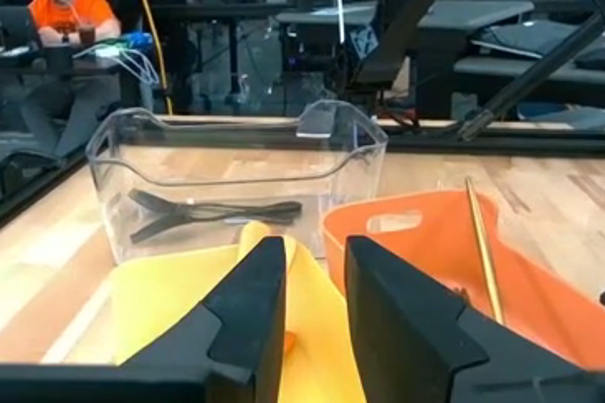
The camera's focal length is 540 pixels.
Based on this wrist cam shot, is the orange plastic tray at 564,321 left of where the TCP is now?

No.

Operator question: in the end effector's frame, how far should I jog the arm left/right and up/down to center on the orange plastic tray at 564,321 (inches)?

right by 7.1, then down by 6.1

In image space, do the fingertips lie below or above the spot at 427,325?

Above.

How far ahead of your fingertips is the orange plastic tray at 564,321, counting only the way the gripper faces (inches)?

7.4

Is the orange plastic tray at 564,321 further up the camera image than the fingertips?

No.

